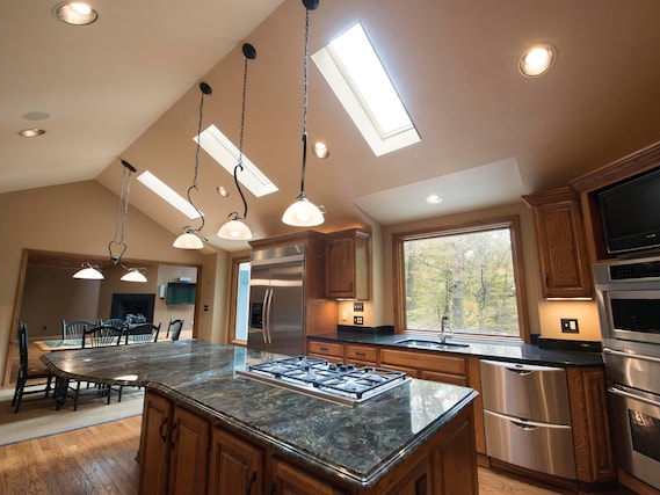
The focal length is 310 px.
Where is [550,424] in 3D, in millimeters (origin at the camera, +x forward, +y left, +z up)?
(2118, -1573, -1263)

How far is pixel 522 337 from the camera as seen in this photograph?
298cm

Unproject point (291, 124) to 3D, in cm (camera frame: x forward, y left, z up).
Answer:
(299, 36, 119)

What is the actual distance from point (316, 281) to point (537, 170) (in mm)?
2699

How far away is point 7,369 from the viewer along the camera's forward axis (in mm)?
4808

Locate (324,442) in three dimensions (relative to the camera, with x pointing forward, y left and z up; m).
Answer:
(0.96, 0.02, -0.61)

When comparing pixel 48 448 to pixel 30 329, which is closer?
pixel 48 448

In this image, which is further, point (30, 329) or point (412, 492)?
point (30, 329)

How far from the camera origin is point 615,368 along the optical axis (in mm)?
1998

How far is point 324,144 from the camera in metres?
3.05

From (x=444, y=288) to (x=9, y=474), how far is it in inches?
165

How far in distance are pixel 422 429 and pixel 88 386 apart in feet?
19.3

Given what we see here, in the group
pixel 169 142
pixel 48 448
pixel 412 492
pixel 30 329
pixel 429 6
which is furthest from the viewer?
pixel 30 329

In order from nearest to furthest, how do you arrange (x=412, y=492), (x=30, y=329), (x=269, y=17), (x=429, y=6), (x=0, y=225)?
(x=412, y=492), (x=429, y=6), (x=269, y=17), (x=0, y=225), (x=30, y=329)

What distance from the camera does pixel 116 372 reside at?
1.91m

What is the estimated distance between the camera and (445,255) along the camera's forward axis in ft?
12.0

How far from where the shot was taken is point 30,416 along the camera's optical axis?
3683 mm

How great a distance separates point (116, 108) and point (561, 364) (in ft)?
14.6

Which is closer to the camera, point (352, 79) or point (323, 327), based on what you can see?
point (352, 79)

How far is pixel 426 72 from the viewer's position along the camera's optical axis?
2.17 m

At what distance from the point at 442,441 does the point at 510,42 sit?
7.37ft

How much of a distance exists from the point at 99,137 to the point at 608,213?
5110mm

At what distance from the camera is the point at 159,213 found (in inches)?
238
